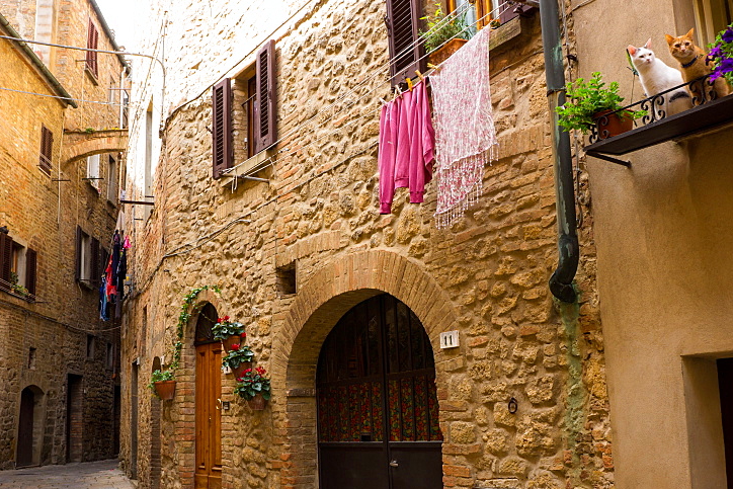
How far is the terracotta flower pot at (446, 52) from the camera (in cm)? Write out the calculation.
Endpoints: (428, 63), (461, 37)
True span: about 29.5 cm
Span in pixels = sqrt((461 - 428)^2 + (63 - 37)^2) = 42 px
Focal length: about 720 px
Distance from the camera = focal length * true span / span in pixels = 720 * 29.5 / 42 = 505.7 cm
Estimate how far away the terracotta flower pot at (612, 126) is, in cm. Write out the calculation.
Endpoints: (596, 127), (633, 120)
True span: about 19.7 cm
Span in pixels = sqrt((633 - 596)^2 + (127 - 120)^2) = 38 px
Distance from the camera = focal length * true span / span in pixels = 720 * 19.7 / 38 = 373.3 cm
